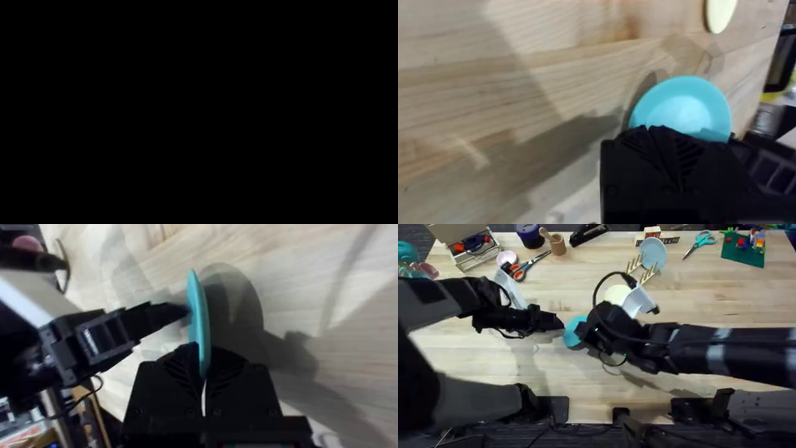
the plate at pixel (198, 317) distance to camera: 16.8 cm
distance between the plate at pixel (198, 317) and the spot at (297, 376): 9.4 cm
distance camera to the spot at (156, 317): 21.7 cm
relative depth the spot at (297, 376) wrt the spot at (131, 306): -18.8 cm
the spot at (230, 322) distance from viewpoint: 22.0 cm
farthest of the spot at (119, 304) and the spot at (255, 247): the spot at (119, 304)
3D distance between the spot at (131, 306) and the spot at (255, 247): 25.3 cm
